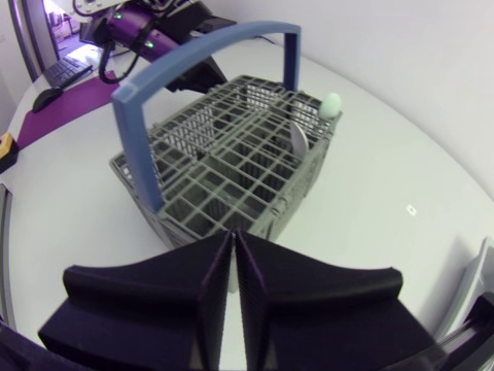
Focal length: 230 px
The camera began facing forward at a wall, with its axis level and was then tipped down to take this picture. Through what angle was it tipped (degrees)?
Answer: 52
